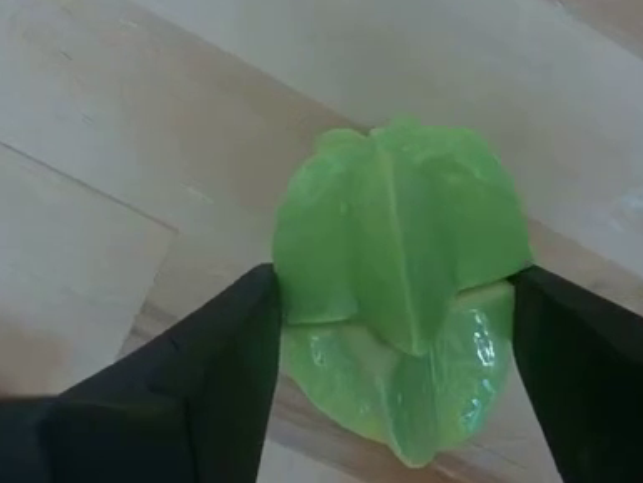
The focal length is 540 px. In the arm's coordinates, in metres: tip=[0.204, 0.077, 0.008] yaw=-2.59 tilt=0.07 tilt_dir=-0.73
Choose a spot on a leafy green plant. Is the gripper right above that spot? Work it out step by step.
Leafy green plant: pixel (401, 241)
Going straight down, the gripper lands at: (395, 280)
Offset right in the picture: about 0.000 m
Offset up in the picture: about 0.009 m
Picture right, in the arm's axes = (cos(yaw), sin(yaw)) = (cos(-2.59), sin(-2.59)) = (-0.852, -0.524)
Picture up, in the arm's axes = (-sin(yaw), cos(yaw)) = (0.524, -0.852)
Move = offset right * picture right + offset up * picture up = 0.000 * (-0.852, -0.524) + 0.009 * (0.524, -0.852) = (0.005, -0.008) m
New position = tip + move = (0.204, 0.077) + (0.005, -0.008) = (0.209, 0.069) m
Distance to move = sqrt(0.005^2 + (-0.008)^2) = 0.009 m
Lined up (within 0.02 m)? 0.009 < 0.02, so yes
